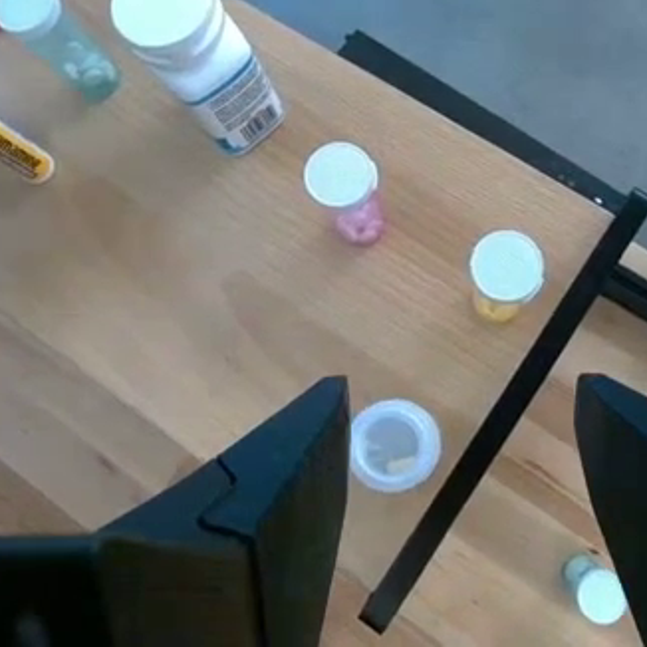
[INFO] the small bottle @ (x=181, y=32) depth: 24 centimetres
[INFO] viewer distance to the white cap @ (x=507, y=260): 23 centimetres
